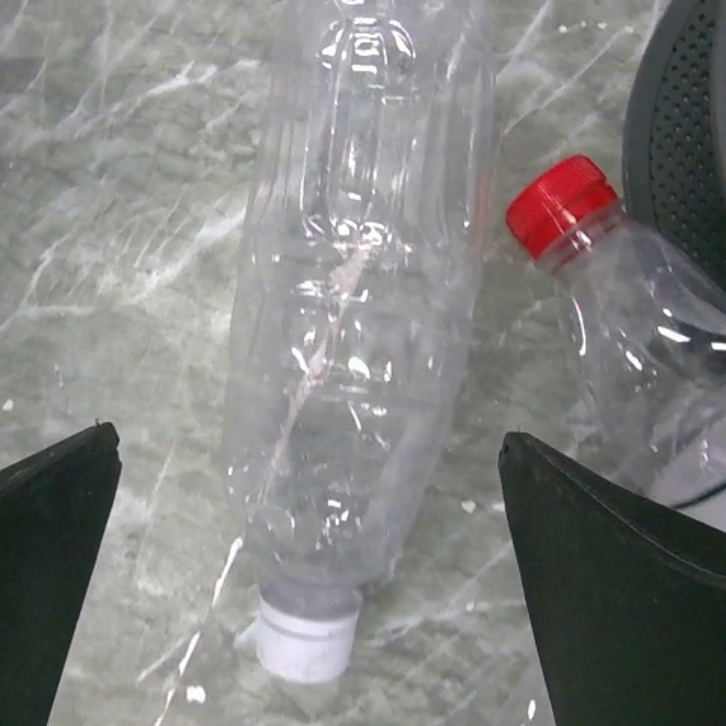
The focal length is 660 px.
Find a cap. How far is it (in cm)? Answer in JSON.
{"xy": [570, 192], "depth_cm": 19.8}
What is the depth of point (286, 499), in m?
0.236
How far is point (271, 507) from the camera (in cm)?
23.7
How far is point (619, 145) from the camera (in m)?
0.224
